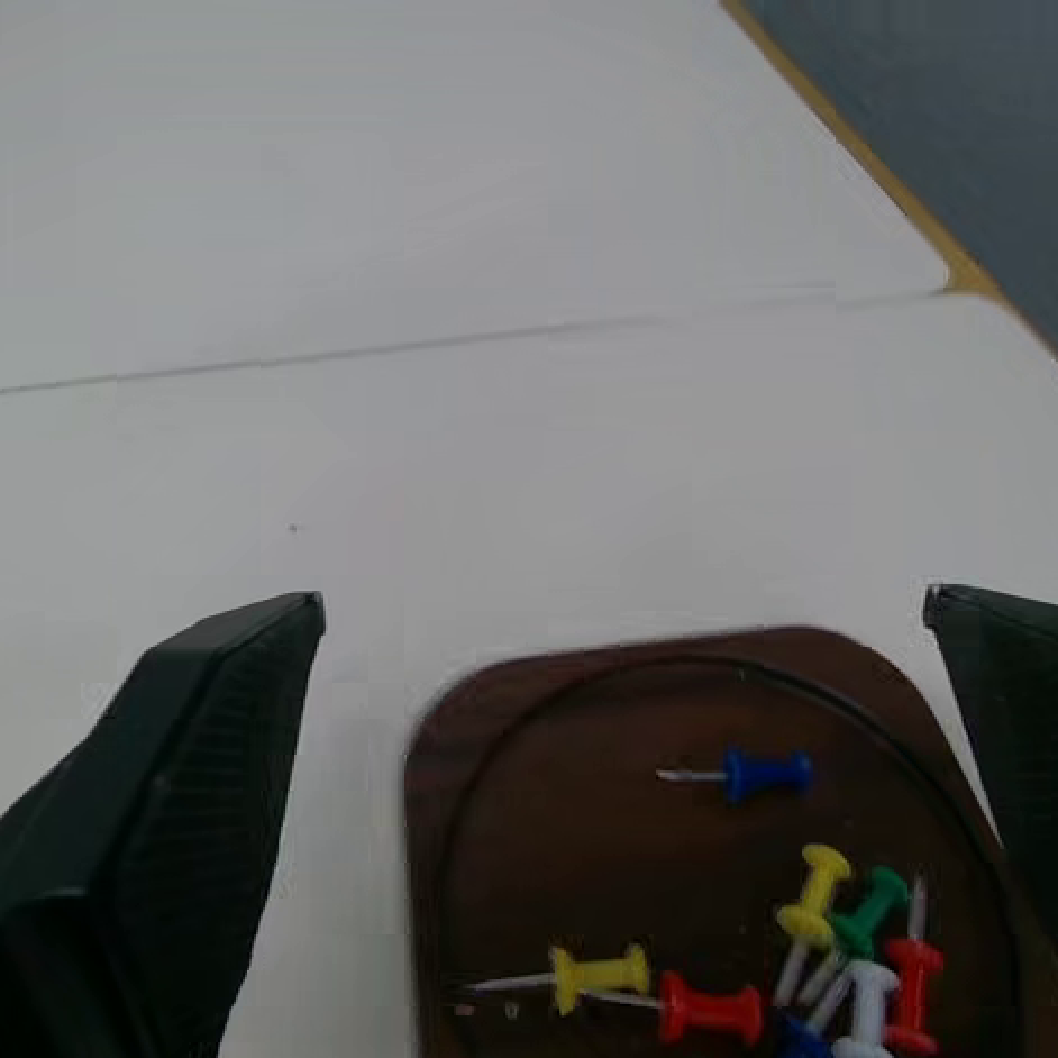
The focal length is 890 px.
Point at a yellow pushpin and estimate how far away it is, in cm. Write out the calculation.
Position in the image: (805, 919)
Edges: (784, 1008), (826, 845)
Apparent span = √((826 − 784)² + (1008 − 845)²) = 168 px
Actual span ≈ 2.6 cm
Distance = focal length × actual span ÷ apparent span = 890 × 2.6 ÷ 168 = 13.8 cm
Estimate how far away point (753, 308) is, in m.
0.254
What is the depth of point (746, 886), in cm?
14.6
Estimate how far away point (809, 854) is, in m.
0.147
